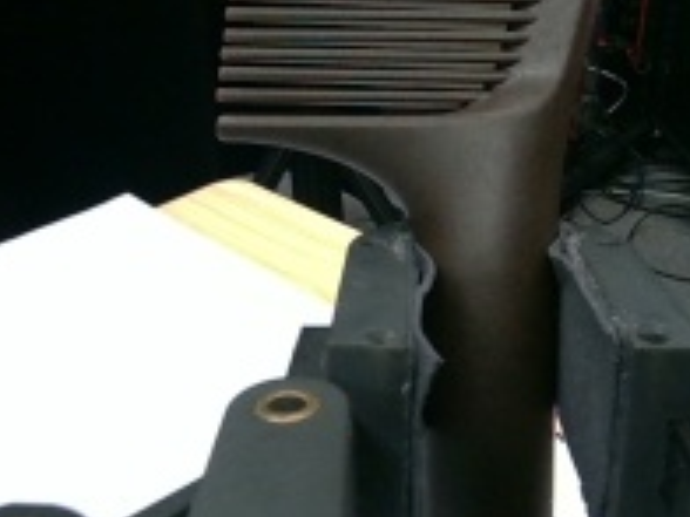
Question: What's the depth of the dark brown comb located at x=477, y=47 in this frame in cm?
Answer: 9.5 cm.

Question: whats closer to the camera the point at x=128, y=82 or the point at x=515, y=487
Answer: The point at x=515, y=487.

Question: Find the distance between the point at x=392, y=33 and the camera. In cm, please.
Answer: 9.6 cm.

Question: In this picture, how far from the camera is the point at x=670, y=58 in cm?
Answer: 181.3 cm.

Question: please estimate depth for the point at x=484, y=293
In cm, please.
Answer: 9.5 cm.

